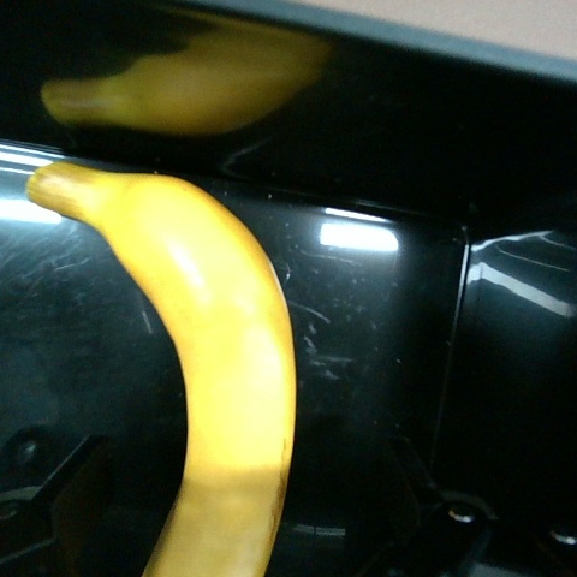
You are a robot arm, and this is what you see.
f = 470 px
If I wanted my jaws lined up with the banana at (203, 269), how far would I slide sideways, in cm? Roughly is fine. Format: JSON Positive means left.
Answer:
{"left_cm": 1}
